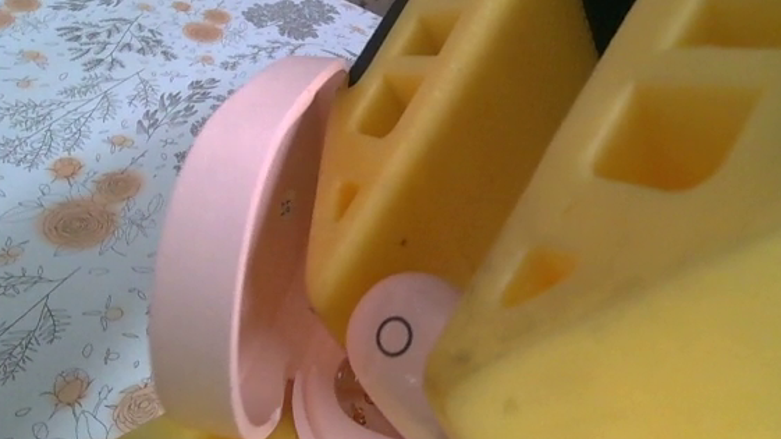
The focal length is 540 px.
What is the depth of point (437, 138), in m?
0.07
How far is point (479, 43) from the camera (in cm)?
6.8
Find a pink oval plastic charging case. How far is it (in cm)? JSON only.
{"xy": [234, 326], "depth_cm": 4.7}
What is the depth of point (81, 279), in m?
0.33
